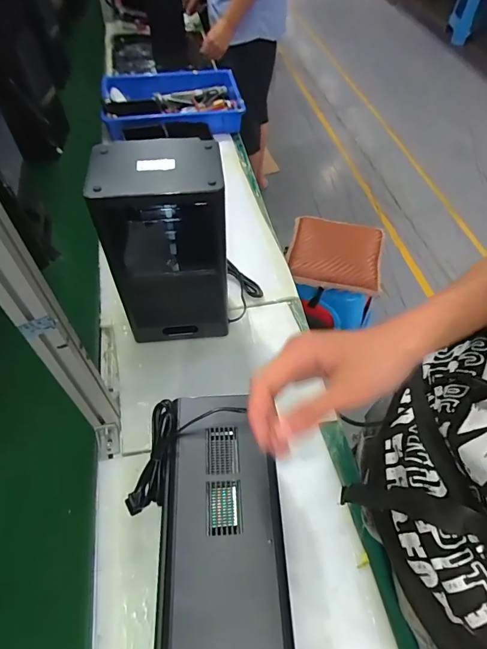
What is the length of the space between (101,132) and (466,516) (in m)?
1.318

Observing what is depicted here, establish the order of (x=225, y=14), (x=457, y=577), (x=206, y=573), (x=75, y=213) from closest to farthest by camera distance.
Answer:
(x=457, y=577), (x=206, y=573), (x=75, y=213), (x=225, y=14)

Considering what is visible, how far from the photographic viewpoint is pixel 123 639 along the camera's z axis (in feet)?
1.814

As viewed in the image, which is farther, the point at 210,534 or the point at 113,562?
the point at 113,562

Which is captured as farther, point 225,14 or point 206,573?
point 225,14

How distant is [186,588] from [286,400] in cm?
27.3

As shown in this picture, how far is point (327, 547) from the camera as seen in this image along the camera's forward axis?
2.040ft

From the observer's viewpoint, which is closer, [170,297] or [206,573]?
[206,573]

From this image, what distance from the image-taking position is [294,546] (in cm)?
61.7

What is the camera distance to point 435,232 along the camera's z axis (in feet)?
6.947

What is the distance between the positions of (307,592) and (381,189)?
194.0cm

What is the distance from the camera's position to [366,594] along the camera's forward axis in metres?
0.587

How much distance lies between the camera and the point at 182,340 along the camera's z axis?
0.833 metres

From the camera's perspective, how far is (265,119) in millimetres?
2169

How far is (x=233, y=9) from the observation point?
60.31 inches

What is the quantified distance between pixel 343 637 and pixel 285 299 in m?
0.606

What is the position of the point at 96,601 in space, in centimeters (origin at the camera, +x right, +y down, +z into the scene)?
(-20.9, 39.5, 57.8)

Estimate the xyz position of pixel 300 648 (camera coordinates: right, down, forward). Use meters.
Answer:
(0.076, 0.437, 0.547)

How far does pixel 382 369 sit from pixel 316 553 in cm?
45.2

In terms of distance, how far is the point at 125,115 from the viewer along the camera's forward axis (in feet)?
4.036

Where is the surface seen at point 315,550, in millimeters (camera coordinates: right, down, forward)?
(109, 344, 618)

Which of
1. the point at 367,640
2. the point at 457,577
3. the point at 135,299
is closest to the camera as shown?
the point at 457,577

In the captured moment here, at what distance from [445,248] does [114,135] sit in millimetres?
1722
